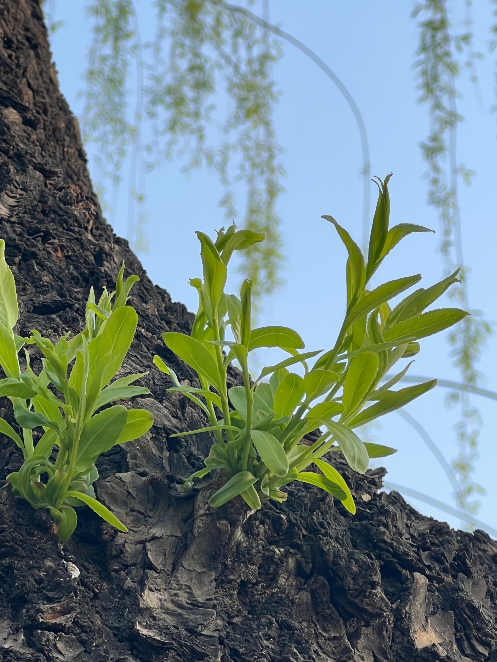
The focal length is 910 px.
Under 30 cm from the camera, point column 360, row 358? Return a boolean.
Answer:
false
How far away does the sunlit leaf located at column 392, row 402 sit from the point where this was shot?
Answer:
43.6 cm
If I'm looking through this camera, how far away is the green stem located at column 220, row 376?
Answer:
43.1 cm
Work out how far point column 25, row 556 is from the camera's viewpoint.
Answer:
41.0 cm
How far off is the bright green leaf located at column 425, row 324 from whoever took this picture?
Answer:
42.0 cm
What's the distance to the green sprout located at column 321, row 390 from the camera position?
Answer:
42.2 cm
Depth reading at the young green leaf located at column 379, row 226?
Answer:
41.7 cm
